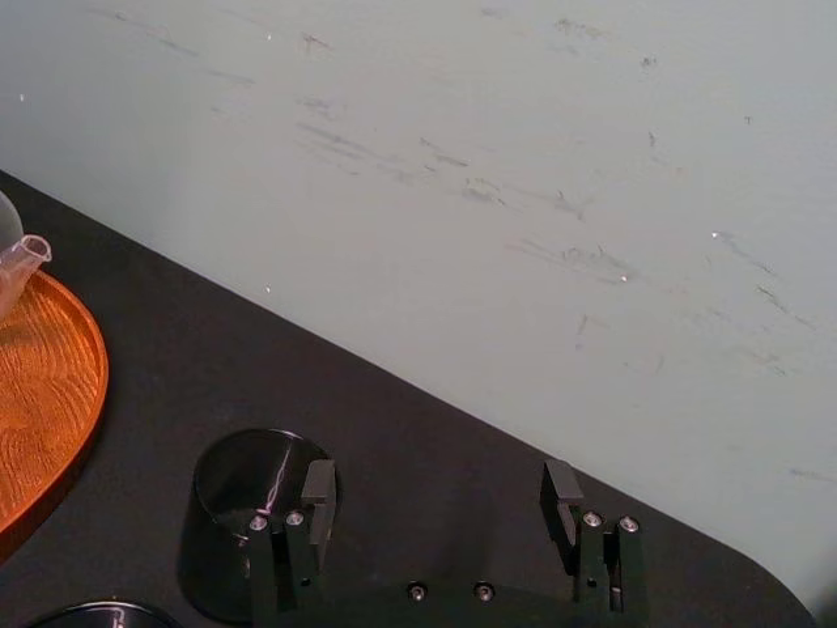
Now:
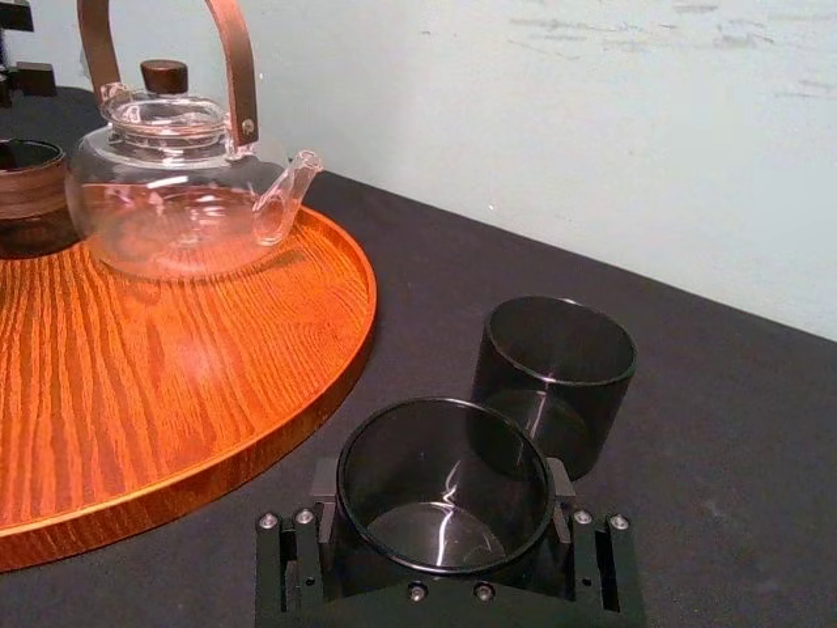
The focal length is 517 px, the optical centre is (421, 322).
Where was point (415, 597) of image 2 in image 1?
on the gripper
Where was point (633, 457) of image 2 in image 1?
[340, 584]
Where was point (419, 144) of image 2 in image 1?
[200, 215]
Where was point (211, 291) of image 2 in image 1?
out of view
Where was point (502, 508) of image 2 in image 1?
out of view
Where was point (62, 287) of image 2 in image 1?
out of view
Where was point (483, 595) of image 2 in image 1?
on the gripper
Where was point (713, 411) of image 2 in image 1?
[425, 527]
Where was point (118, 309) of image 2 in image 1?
out of view
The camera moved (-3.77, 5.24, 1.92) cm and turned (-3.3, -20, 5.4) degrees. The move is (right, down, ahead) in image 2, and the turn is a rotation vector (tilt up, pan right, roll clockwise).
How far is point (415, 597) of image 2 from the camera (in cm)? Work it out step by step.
Same point in image 1: it moves with the camera, so can't triangulate
Depth by eye ≈ 12.4 cm
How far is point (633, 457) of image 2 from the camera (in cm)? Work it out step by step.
Same point in image 1: (340, 584)
Lens distortion: small
Corrected for the turn = (340, 584) rotated by (3.3, 20, -5.4) degrees = (546, 549)
Shift in y = 549 - 457 = 92 px
Pixels from centre = 549 - 322 = 227 px
Depth = (focal length · move down - pixels from centre · move ahead) / shift = (517 · 5.24 - 227 · 1.92) / 92 = (2709.08 - 435.84) / 92 = 2273.24 / 92 = 24.7 cm
